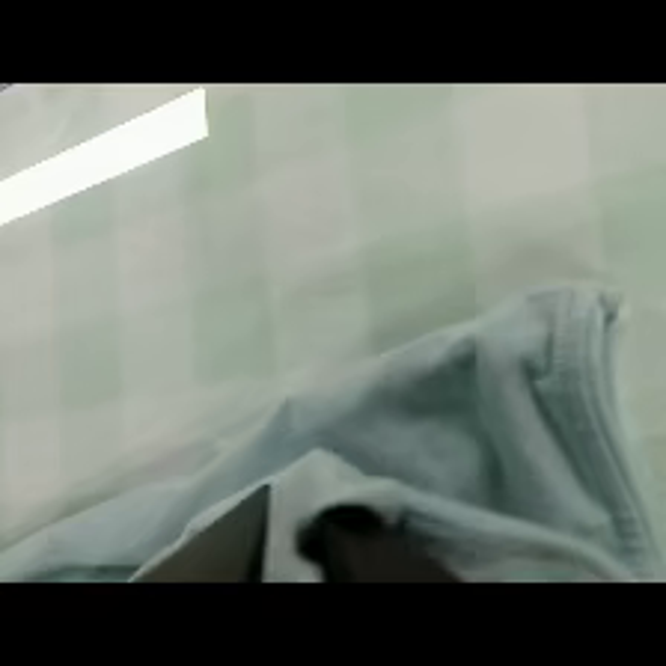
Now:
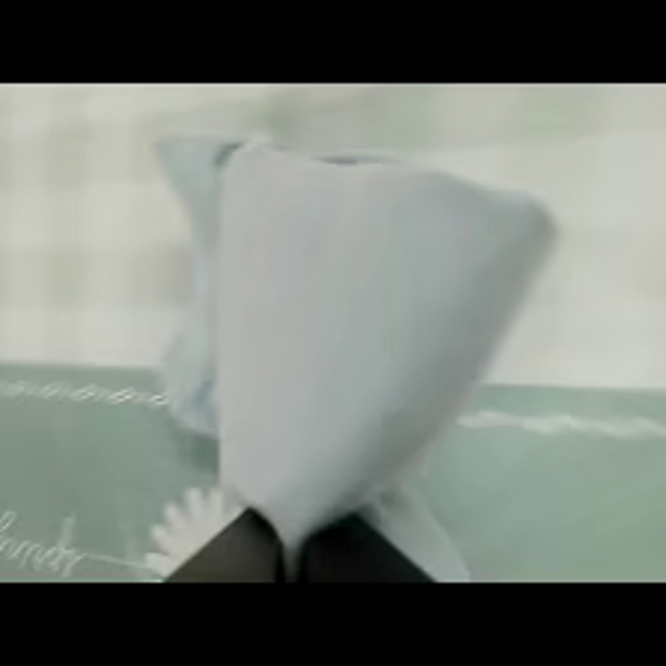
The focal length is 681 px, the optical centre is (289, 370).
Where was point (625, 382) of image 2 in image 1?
out of view
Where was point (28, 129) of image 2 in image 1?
out of view
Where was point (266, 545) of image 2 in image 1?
on the gripper
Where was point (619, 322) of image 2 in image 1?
out of view
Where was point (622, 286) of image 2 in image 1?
out of view
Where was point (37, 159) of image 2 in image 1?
out of view
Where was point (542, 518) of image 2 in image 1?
out of view
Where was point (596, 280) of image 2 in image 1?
out of view
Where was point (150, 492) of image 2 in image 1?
out of view
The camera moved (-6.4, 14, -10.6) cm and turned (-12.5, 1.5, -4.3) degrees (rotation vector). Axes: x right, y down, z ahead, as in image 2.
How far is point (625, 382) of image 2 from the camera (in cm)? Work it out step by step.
In image 1: out of view, so can't triangulate
Depth ≈ 32.2 cm
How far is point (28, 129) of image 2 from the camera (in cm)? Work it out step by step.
In image 1: out of view, so can't triangulate
Depth ≈ 48.9 cm
